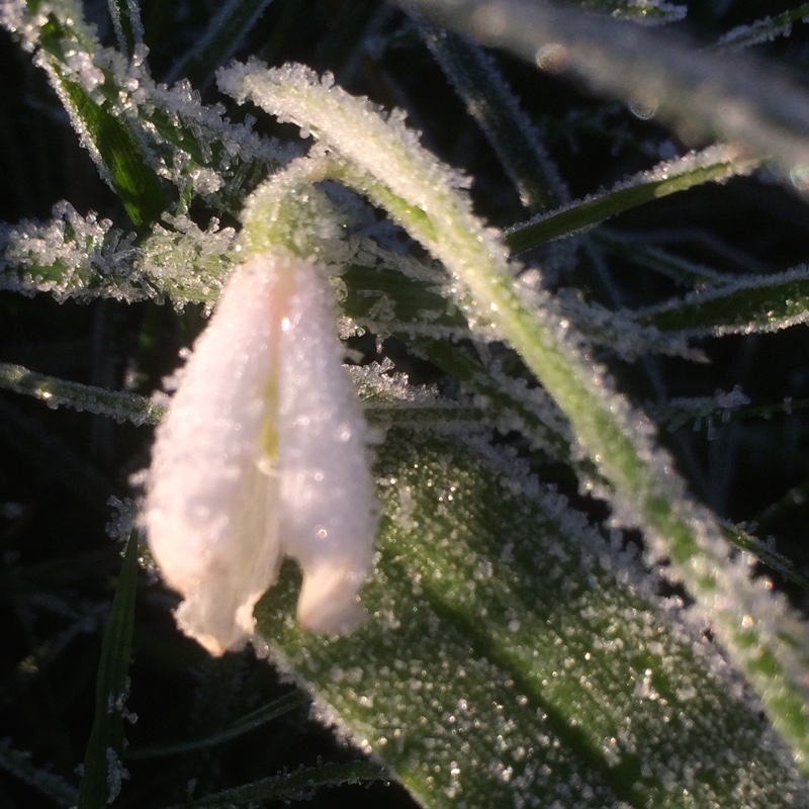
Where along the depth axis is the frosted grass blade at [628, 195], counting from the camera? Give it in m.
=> 0.080 m.
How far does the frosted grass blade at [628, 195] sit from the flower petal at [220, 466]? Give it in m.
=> 0.032 m.
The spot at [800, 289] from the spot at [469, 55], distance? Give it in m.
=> 0.031 m.
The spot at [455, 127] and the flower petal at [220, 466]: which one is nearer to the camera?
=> The flower petal at [220, 466].
